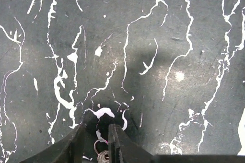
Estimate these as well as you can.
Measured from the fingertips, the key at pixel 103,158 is 1.1 inches away.
